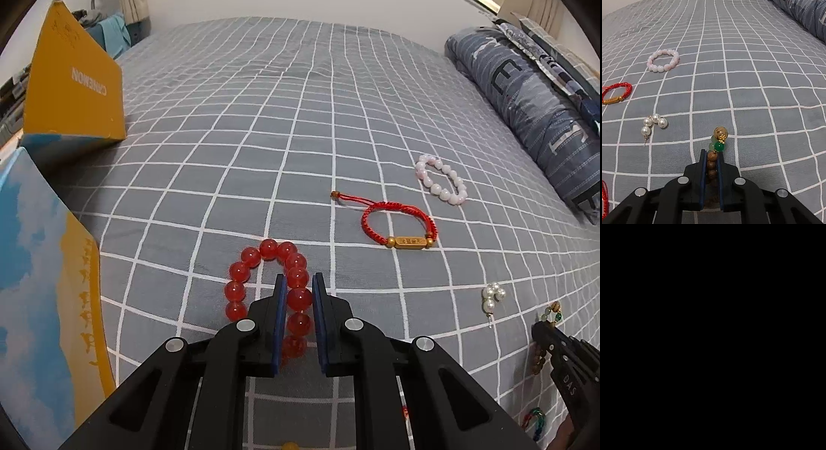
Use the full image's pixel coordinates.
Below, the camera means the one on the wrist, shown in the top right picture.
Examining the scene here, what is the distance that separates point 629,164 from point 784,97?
22.1cm

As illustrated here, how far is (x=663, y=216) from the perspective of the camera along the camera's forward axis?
0.139ft

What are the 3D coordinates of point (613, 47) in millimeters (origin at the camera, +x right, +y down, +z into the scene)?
(-347, -230, 346)

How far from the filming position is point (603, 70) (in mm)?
260

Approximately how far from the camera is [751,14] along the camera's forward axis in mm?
464

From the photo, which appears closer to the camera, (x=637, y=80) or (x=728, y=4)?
(x=637, y=80)

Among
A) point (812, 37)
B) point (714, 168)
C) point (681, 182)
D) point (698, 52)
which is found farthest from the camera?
point (812, 37)

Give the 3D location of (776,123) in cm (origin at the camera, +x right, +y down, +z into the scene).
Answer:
(7.8, 1.3, 15.8)

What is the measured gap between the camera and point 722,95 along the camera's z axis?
0.183 meters

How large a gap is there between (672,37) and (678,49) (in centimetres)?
9.0

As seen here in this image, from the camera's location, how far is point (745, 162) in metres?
0.134

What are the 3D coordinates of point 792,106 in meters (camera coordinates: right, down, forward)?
(0.111, -0.009, 0.172)

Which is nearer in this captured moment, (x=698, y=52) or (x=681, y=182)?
(x=681, y=182)

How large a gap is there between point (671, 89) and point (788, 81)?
184 millimetres

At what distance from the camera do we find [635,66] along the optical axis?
0.243 meters

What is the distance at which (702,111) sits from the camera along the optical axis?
0.168m

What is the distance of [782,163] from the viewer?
130mm

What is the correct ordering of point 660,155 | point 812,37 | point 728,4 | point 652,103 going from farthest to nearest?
point 728,4 → point 812,37 → point 652,103 → point 660,155

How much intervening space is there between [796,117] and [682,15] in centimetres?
57.9

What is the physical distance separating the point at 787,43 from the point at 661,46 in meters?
0.323

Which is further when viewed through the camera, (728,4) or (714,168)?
(728,4)

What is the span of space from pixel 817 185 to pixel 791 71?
0.628ft

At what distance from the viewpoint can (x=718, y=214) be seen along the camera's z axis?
0.104 metres
